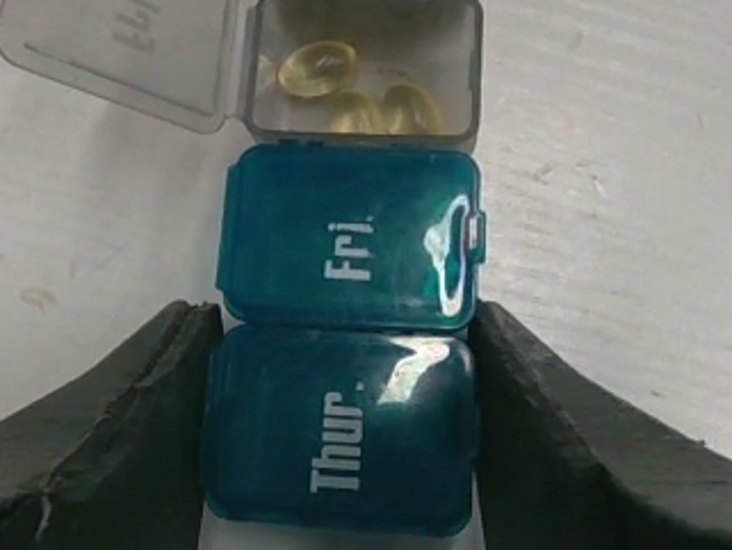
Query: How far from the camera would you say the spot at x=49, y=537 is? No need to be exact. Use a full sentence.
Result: The camera depth at the spot at x=49, y=537 is 3 inches.
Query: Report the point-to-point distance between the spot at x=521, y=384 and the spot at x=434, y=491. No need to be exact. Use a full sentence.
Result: The segment joining the spot at x=521, y=384 and the spot at x=434, y=491 has a length of 1 inch.
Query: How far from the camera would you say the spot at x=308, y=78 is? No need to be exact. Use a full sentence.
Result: The camera's distance to the spot at x=308, y=78 comes out to 6 inches.
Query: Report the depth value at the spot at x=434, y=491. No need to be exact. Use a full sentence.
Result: Measured from the camera, the spot at x=434, y=491 is 5 inches away.
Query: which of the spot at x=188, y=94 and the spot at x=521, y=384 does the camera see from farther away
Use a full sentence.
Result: As for the spot at x=188, y=94 and the spot at x=521, y=384, the farther away is the spot at x=188, y=94.
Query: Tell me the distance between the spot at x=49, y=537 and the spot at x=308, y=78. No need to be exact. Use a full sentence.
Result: distance from the spot at x=49, y=537 to the spot at x=308, y=78 is roughly 4 inches
